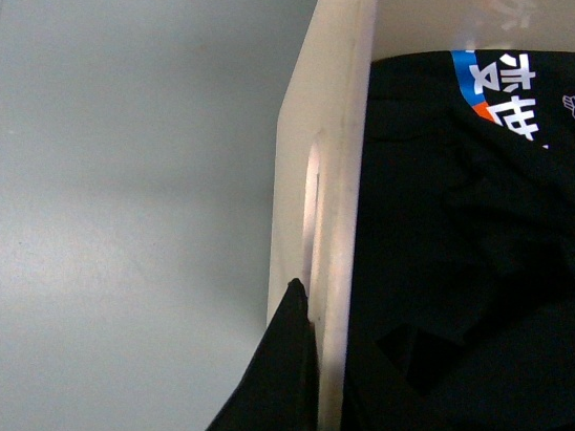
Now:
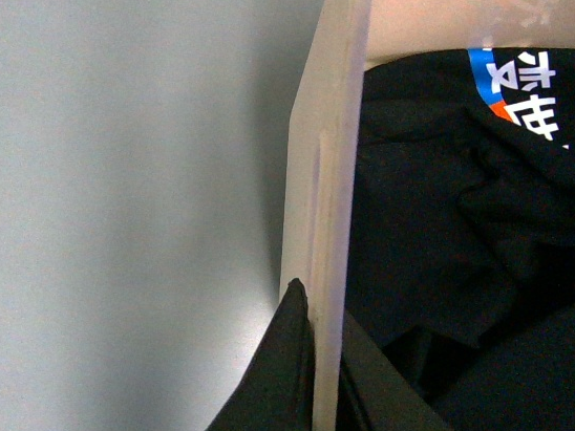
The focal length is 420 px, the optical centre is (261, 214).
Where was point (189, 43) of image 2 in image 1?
out of view
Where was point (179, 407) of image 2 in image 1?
[154, 400]
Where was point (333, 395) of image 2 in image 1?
on the gripper
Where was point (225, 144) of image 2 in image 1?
[202, 103]
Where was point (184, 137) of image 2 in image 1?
[154, 96]
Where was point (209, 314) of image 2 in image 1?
[186, 297]
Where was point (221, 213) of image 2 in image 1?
[199, 183]
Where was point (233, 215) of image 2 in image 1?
[212, 186]
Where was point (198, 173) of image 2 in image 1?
[171, 137]
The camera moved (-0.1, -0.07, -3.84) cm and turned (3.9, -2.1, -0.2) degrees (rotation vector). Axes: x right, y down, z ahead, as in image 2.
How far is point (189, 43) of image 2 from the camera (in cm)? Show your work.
Match in image 1: out of view, so can't triangulate
Depth by eye ~ 32.8 cm
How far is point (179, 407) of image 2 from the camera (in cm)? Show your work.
Match in image 1: (154, 400)
Lens distortion: small
Corrected for the turn = (154, 400) rotated by (-3.9, 2.1, 0.2) degrees = (166, 433)
Disparity in y = 433 - 407 = 26 px
Pixels from centre = 433 - 214 = 219 px
Depth = (focal length * move down - pixels from centre * move ahead) / disparity = (420 * (-0.07) - 219 * (-3.84)) / 26 = (-29.4 - (-840.96)) / 26 = 811.56 / 26 = 31.2 cm
